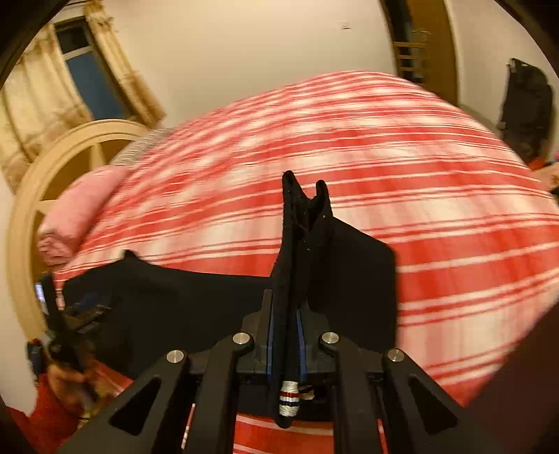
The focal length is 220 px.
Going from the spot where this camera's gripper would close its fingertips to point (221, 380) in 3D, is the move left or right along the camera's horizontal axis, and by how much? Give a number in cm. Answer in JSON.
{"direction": "left", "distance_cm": 2.0}

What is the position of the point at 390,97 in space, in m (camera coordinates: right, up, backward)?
(0.371, 0.487, -0.542)

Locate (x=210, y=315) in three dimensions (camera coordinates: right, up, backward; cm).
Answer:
(-8.1, -8.6, -22.4)

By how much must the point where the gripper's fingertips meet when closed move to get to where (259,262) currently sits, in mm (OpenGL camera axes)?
(-29, 9, -139)

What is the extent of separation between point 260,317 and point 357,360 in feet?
0.152

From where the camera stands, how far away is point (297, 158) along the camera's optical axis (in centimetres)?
40.9

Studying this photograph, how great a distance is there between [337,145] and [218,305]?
37.2 centimetres

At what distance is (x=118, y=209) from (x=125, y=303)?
1.871ft

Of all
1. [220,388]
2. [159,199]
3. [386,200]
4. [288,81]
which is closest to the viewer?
[220,388]

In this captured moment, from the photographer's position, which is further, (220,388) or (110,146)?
(110,146)

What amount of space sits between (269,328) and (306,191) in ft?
0.905

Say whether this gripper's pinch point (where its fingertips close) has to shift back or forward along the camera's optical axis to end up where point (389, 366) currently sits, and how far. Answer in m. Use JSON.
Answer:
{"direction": "back", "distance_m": 0.070}

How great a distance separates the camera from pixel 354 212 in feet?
0.897

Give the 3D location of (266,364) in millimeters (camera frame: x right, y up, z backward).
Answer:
(-5, -45, -68)

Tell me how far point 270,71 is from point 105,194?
68.74 inches

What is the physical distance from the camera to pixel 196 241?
0.342 m

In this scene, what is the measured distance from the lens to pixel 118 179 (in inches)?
32.55

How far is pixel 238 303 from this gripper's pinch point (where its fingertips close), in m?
0.112

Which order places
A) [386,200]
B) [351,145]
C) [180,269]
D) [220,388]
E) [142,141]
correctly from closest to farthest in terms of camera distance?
[220,388] → [386,200] → [180,269] → [351,145] → [142,141]

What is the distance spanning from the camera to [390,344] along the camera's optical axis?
0.155m

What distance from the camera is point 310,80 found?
108.6 cm

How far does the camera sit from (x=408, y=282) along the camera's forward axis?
189mm

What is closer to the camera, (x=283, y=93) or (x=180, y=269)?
(x=180, y=269)

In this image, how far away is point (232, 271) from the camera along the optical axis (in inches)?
10.75

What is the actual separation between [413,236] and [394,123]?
1.181 feet

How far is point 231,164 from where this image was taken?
0.498 metres

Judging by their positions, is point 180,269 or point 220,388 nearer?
point 220,388
